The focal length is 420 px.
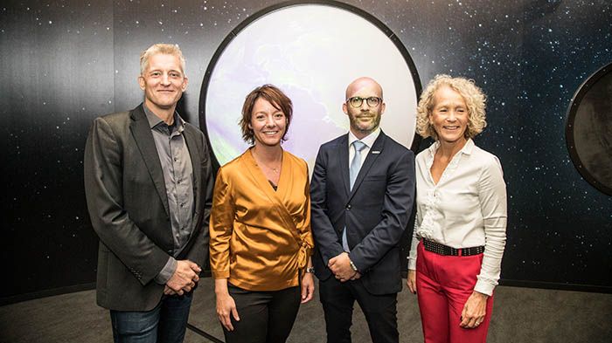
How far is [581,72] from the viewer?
2795 mm

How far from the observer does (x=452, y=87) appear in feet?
6.01

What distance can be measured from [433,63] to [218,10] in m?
1.54

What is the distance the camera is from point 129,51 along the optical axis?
2871mm

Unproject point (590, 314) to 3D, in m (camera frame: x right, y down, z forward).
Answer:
(1.94, 0.98, 2.84)

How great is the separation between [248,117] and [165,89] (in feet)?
1.20

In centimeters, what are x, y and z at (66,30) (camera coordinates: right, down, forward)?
(-158, -94, 276)

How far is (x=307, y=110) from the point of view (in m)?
2.93

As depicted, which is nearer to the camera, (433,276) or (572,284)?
(433,276)

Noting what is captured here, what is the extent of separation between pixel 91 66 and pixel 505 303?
129 inches

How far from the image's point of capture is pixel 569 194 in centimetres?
285

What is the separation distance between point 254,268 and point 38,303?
6.38 ft

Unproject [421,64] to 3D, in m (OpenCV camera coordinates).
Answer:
(0.80, -0.74, 2.87)

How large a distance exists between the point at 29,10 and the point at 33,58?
31 centimetres

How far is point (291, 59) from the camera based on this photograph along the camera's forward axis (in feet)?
9.53

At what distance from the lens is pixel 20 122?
2705 mm

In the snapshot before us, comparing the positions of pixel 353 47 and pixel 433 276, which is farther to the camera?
pixel 353 47

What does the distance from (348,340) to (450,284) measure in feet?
1.95

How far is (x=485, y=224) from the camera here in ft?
5.77

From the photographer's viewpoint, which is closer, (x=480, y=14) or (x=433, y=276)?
(x=433, y=276)

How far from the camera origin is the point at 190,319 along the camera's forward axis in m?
2.89
